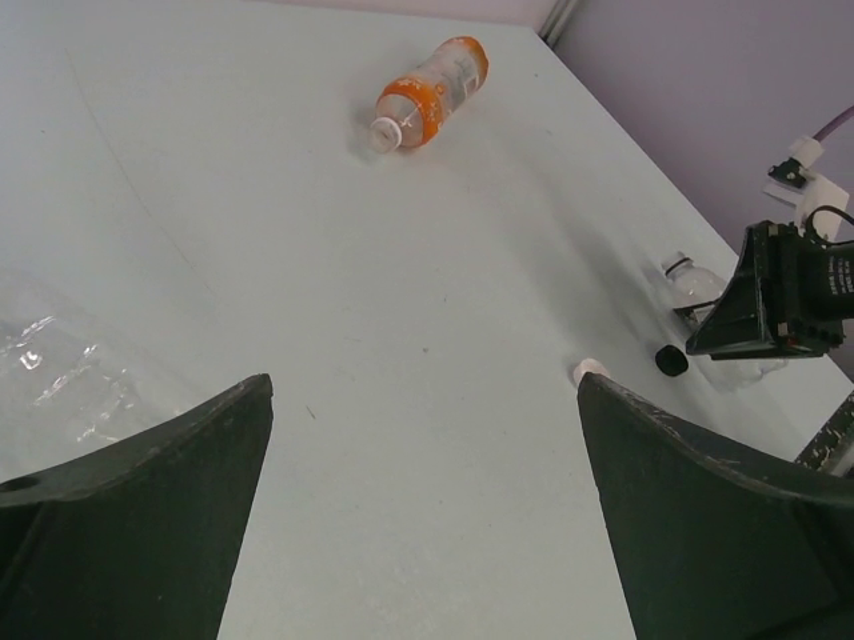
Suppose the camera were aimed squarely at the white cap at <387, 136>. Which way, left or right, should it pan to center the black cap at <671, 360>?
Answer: Right
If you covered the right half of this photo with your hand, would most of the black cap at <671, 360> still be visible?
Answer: No
